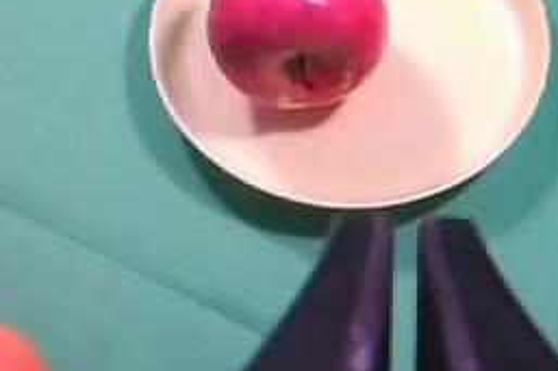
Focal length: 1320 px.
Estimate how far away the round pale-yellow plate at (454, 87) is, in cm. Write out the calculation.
Real size ~ 16.4 cm
Edges: (150, 43), (550, 43)
Size in the image = 550 - 150 = 400 px
Distance = focal length * real size / size in the image = 1320 * 16.4 / 400 = 54.1 cm
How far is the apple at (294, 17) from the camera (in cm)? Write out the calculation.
Real size ~ 6.6 cm
Edges: (207, 17), (385, 17)
Size in the image = 385 - 207 = 178 px
Distance = focal length * real size / size in the image = 1320 * 6.6 / 178 = 48.9 cm
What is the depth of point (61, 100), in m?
0.521
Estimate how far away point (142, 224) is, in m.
0.491
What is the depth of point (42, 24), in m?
0.544
